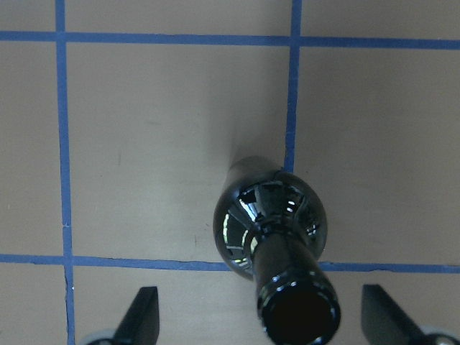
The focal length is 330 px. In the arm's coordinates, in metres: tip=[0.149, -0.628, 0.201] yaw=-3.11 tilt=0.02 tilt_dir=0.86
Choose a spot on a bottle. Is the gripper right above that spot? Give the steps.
Bottle: at (270, 226)
Where the gripper would land: (254, 267)
Error right in the picture ≈ 0.008 m
Error up in the picture ≈ 0.029 m
Picture right, in the arm's axes = (cos(yaw), sin(yaw)) = (cos(-3.11), sin(-3.11)) = (-1.000, -0.032)
Picture up, in the arm's axes = (-sin(yaw), cos(yaw)) = (0.032, -1.000)
Move = error right × picture right + error up × picture up = 0.008 × (-1.000, -0.032) + 0.029 × (0.032, -1.000) = (-0.007, -0.029) m
Target = tip + move = (0.149, -0.628) + (-0.007, -0.029) = (0.142, -0.657) m
Length of the move = √((-0.007)² + (-0.029)²) = 0.030 m
Lined up (within 0.02 m)? 0.030 ≥ 0.02, so no
